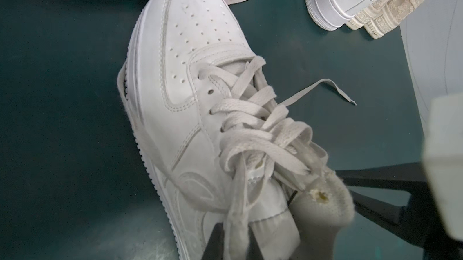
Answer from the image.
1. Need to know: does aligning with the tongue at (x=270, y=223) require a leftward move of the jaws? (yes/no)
No
